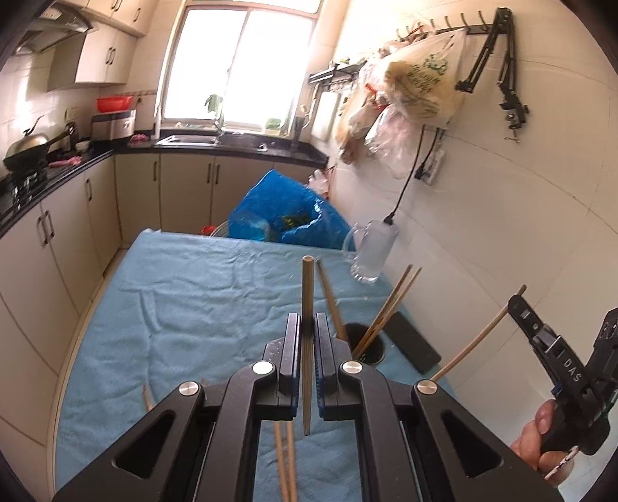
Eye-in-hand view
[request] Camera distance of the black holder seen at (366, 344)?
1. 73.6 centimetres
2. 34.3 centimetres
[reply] 2
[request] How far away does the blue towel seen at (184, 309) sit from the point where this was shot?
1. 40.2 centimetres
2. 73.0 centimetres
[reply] 1
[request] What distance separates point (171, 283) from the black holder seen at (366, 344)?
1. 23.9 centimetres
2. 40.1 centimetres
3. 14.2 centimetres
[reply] 2
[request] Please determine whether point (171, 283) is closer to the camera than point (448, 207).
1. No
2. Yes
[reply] 2
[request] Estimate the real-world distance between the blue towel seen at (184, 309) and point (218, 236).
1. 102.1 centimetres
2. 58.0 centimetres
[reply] 2
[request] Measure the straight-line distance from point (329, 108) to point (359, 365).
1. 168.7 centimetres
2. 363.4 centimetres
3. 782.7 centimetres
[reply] 1
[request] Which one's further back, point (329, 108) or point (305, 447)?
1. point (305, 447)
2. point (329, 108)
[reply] 2
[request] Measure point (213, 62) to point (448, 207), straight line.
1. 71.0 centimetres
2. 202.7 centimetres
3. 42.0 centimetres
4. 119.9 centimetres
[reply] 2
